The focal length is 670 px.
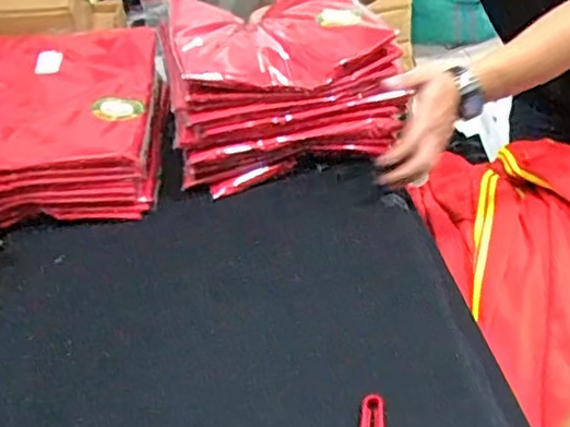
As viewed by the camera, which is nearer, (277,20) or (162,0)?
(277,20)

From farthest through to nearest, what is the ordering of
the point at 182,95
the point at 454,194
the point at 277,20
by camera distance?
1. the point at 454,194
2. the point at 277,20
3. the point at 182,95

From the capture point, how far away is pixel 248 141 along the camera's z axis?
0.868 metres

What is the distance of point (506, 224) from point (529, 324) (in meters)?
0.175

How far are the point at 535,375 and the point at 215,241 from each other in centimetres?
46.6

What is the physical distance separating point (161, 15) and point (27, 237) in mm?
743

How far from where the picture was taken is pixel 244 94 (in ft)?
2.769

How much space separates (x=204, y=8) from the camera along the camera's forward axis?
1062 millimetres

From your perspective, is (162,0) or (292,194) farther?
(162,0)

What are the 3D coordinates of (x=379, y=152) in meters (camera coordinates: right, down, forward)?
(0.127, -0.081, 0.895)

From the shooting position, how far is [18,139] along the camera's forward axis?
2.911 feet

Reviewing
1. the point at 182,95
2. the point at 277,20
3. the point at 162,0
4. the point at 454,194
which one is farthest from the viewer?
the point at 162,0

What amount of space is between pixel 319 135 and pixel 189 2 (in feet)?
1.111

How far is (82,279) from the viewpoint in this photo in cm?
84.9

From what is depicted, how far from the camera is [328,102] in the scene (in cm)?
87.1

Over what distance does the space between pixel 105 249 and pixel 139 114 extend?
193mm

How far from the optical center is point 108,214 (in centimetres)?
88.3

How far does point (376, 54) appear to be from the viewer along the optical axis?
851 millimetres

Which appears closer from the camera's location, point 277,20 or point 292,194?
point 292,194

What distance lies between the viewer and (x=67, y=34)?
1.082 m

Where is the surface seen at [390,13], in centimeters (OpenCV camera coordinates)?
(24.8, -46.6, 158.6)

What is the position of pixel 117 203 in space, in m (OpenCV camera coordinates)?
(-0.208, -0.011, 0.877)

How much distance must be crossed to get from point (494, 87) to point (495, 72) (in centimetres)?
1.9
